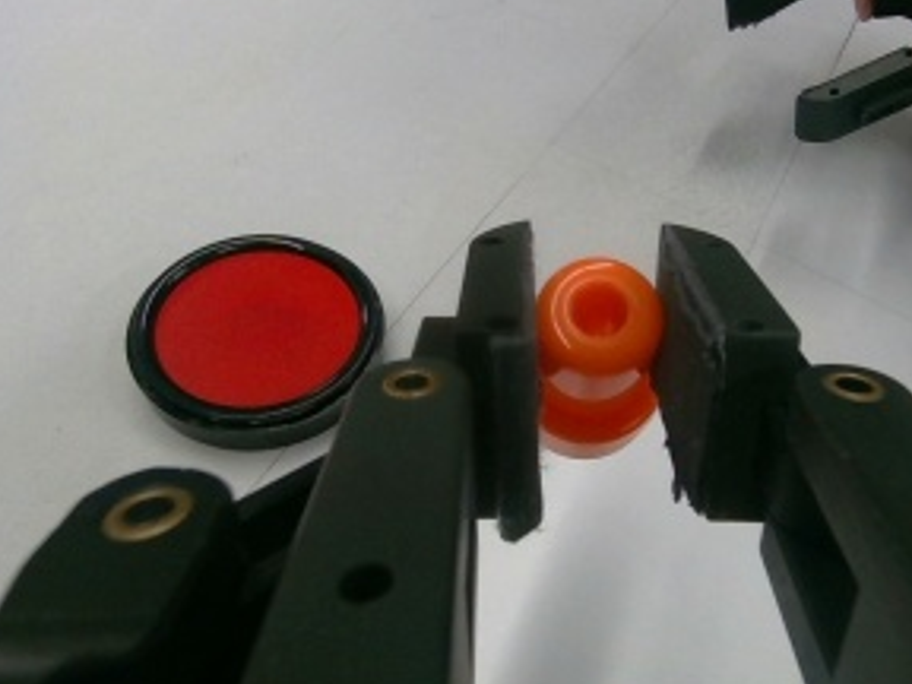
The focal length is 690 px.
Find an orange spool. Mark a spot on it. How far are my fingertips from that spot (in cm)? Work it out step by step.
Where the fingertips would meet: at (578, 318), depth ≈ 10.8 cm
Orange spool: at (600, 311), depth ≈ 10.8 cm
Forward = object depth − fingertip depth = 10.8 − 10.8 = 0.0 cm
Right of the fingertips ≈ 0.3 cm
Down from the fingertips ≈ -0.1 cm
Straight-line distance = √(forward² + right² + down²) = √(0.0² + 0.3² + (-0.1)²) = 0.3 cm
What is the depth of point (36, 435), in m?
0.178
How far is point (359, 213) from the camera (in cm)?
24.3
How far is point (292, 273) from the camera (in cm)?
20.7
